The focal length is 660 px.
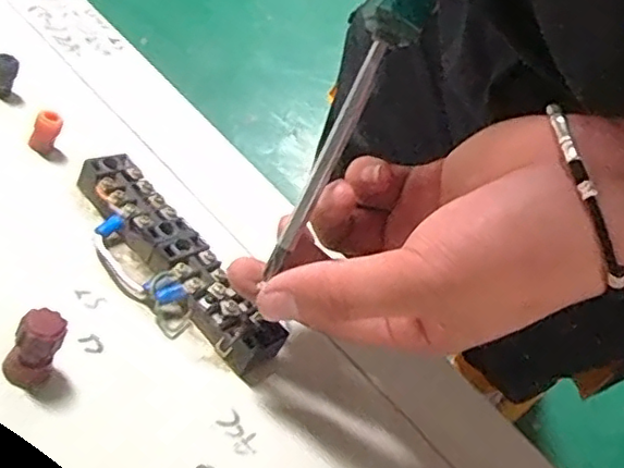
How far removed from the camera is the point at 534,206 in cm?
21.1

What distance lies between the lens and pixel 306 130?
147.1 cm

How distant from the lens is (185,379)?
0.25 meters

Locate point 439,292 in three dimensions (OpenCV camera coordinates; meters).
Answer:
(0.042, 0.019, 0.214)

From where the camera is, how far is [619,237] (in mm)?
207

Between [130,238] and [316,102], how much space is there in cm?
124.8

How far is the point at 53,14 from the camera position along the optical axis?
402 millimetres

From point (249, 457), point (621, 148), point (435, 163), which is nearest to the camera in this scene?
point (621, 148)

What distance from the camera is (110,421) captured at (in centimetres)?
22.6

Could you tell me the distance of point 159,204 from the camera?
0.972 ft

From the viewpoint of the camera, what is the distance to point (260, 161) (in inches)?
57.12

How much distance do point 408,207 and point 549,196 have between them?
7.7cm

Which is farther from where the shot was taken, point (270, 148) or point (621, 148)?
point (270, 148)

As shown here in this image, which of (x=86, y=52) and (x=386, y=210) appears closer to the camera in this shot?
(x=386, y=210)

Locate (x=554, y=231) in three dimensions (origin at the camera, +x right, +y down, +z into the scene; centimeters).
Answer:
(7.7, -0.1, 20.6)

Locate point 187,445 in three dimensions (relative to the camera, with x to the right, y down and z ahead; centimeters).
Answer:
(-4.4, 7.5, 23.2)

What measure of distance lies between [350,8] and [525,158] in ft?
4.65

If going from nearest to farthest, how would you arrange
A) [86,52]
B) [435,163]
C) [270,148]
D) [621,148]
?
[621,148]
[435,163]
[86,52]
[270,148]

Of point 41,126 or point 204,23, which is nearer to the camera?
point 41,126

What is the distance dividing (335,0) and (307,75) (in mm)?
201

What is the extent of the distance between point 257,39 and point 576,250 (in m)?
1.45

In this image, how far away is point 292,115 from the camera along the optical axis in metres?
1.49
